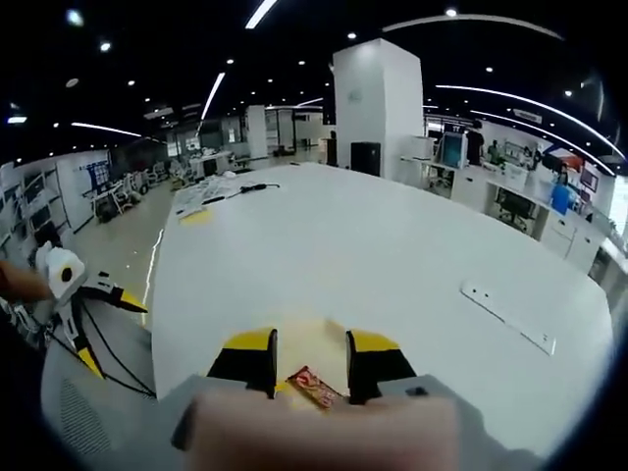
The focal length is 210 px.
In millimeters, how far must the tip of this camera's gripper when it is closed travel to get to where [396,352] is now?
58

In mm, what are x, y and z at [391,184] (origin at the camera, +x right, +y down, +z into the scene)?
(429, -299, 1044)

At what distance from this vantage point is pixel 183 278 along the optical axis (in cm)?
42.8

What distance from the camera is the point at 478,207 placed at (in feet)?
5.45

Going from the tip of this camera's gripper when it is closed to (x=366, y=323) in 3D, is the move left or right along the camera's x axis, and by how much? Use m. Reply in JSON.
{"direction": "right", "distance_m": 0.078}

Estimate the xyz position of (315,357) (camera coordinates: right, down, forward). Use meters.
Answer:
(0.005, 0.165, 0.258)

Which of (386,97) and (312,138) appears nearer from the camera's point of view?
(386,97)

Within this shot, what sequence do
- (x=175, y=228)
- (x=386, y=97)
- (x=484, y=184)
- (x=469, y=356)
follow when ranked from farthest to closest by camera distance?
(x=386, y=97) > (x=484, y=184) > (x=175, y=228) > (x=469, y=356)

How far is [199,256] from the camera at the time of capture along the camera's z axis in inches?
19.97

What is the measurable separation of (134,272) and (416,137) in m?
3.75

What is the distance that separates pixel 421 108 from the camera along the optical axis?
2.48 meters

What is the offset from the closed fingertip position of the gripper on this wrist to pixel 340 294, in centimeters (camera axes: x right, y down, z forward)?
(4.1, 4.7, 24.8)

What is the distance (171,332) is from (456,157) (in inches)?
98.59

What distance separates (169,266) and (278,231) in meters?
0.34

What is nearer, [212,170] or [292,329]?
[292,329]

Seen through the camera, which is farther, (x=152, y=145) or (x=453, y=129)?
(x=152, y=145)

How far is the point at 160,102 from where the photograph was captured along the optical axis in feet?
10.99

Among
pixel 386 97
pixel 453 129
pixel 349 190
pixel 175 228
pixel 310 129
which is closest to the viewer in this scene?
pixel 175 228

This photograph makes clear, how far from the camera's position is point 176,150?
531.6cm

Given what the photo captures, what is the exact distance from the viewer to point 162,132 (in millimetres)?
4795

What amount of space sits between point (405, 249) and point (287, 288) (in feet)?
1.02

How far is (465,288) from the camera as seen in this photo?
345mm

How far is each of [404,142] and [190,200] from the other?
2849mm

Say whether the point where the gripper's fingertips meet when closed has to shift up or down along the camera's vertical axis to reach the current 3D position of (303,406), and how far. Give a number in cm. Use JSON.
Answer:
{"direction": "down", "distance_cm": 14.9}

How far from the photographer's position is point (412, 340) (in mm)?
270

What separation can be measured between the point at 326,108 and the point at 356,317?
152.49 inches

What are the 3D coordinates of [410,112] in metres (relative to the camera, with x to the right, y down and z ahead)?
(1.468, -1.903, 2.405)
